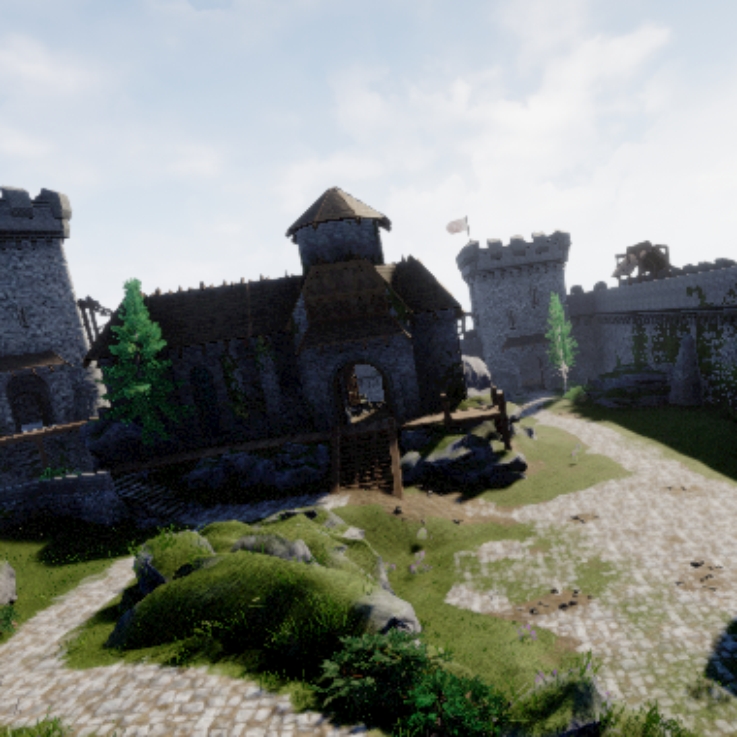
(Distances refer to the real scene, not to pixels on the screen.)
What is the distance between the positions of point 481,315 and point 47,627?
57.8 metres

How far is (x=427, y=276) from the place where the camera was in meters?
38.8

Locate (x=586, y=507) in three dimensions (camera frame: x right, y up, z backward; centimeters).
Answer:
(1002, -637, -2671)

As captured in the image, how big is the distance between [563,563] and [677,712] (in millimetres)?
9144

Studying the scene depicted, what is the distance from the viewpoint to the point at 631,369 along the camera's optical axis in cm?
5250

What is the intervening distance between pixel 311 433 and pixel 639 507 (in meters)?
18.5

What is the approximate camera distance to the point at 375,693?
11.4 meters

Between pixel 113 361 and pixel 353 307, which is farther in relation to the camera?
pixel 113 361

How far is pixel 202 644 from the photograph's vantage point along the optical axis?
1427cm

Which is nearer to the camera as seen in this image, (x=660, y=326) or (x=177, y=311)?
(x=177, y=311)

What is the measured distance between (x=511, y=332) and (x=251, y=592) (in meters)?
58.6

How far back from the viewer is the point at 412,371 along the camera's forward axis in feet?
116

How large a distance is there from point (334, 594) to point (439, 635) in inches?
192

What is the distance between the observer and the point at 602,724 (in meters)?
9.66

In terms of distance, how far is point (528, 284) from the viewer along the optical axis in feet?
227

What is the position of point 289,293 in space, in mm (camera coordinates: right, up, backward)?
(-4405, 4267, -39555)

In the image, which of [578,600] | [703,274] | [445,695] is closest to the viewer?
[445,695]

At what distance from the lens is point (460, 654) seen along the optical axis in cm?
1586

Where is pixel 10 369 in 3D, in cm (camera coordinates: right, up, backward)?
(-2523, -52, -4990)

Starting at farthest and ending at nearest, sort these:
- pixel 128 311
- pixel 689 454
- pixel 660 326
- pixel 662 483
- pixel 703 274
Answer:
1. pixel 660 326
2. pixel 703 274
3. pixel 128 311
4. pixel 689 454
5. pixel 662 483

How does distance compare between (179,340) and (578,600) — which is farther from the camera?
(179,340)

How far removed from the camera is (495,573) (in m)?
21.6

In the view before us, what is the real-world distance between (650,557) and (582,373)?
51495mm
